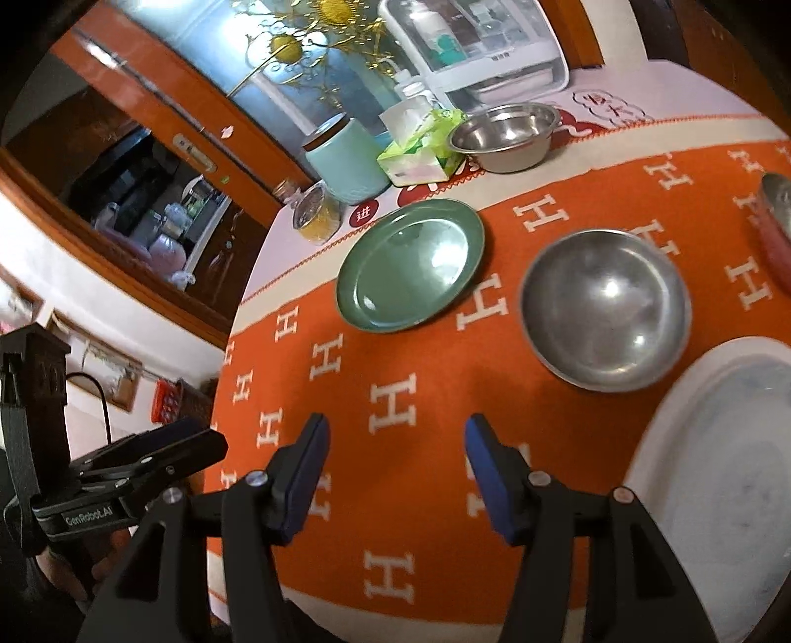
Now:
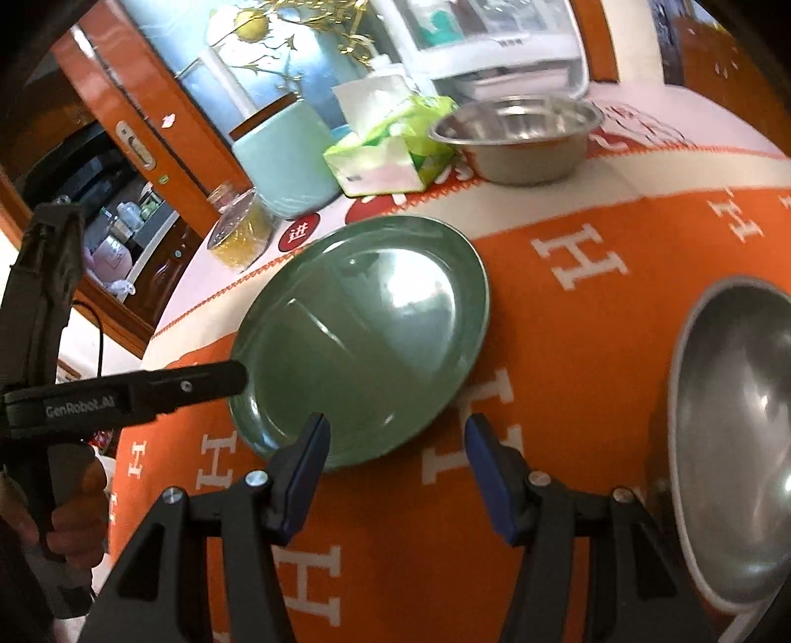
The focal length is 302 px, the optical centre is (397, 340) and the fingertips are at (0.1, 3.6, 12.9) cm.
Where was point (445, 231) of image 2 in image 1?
[460, 207]
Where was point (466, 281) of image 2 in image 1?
[472, 233]
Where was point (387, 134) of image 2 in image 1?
[420, 145]
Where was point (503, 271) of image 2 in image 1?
[494, 226]
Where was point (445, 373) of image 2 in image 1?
[455, 285]
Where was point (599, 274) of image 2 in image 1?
[550, 222]
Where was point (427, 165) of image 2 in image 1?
[449, 163]
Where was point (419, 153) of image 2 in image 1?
[442, 157]
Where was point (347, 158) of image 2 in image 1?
[394, 161]
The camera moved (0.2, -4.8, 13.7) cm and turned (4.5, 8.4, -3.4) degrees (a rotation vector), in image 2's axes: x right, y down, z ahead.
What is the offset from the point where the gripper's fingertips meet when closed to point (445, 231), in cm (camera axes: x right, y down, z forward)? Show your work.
Same point in image 1: (460, 207)
Lens distortion: too large to triangulate
Depth by eye ≈ 17.5 cm
Right of the camera ≈ 2.9 cm
Down from the camera ≈ -6.7 cm
From the fingertips = (right, down, depth) - fingertips = (2.9, -6.7, 17.5) - (0.1, 3.6, 12.9) = (2.8, -10.3, 4.6) cm
Is that point where the fingertips would close? no
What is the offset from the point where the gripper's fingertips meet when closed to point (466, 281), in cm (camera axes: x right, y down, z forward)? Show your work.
Same point in image 1: (472, 233)
Lens distortion: too large to triangulate
Depth by eye ≈ 15.5 cm
Right of the camera ≈ 3.7 cm
Down from the camera ≈ -3.1 cm
From the fingertips = (right, down, depth) - fingertips = (3.7, -3.1, 15.5) - (0.1, 3.6, 12.9) = (3.6, -6.7, 2.6) cm
Is that point where the fingertips would close? no
